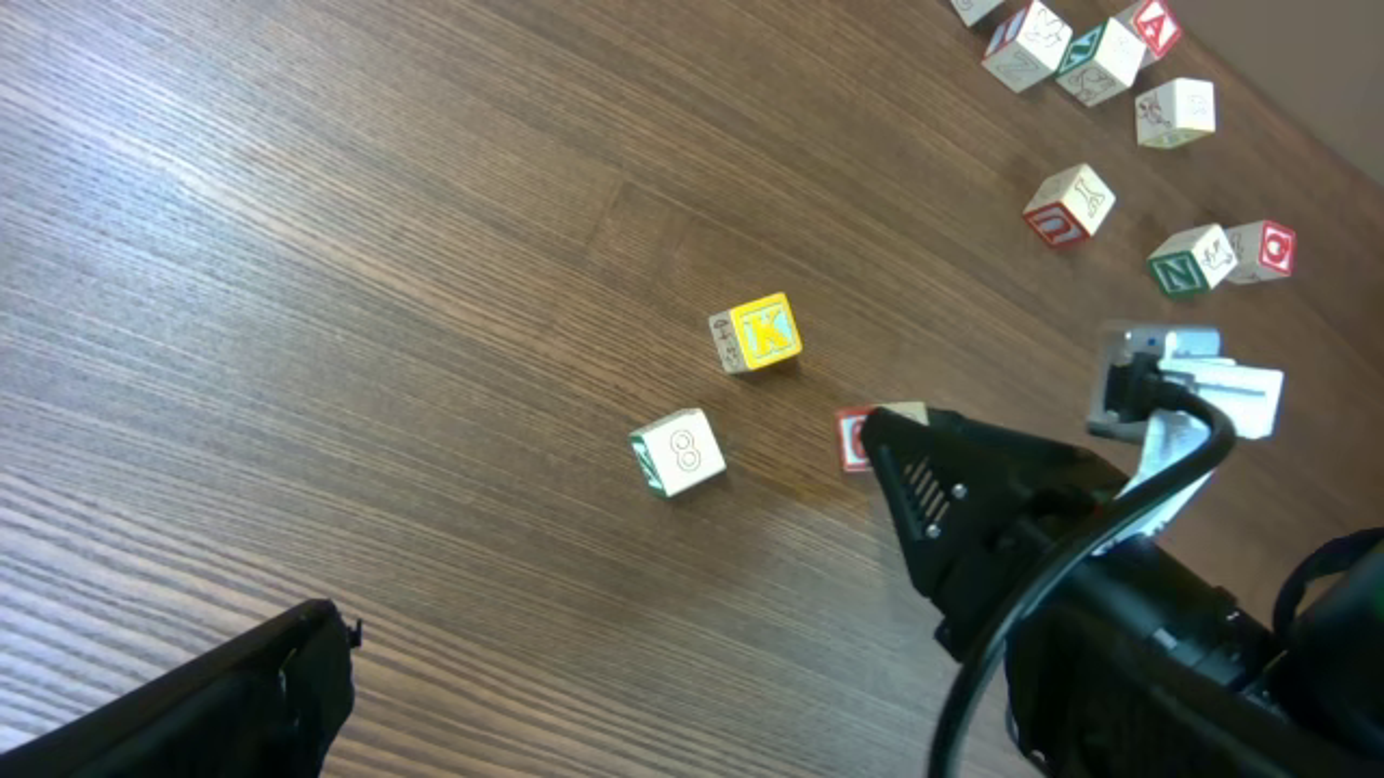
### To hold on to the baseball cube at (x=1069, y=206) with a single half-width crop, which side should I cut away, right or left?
left

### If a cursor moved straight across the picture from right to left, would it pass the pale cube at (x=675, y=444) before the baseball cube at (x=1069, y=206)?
no

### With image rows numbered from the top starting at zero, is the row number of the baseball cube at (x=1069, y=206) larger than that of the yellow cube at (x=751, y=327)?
no

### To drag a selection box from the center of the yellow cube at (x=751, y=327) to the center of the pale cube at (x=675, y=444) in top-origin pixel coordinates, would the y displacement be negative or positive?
positive

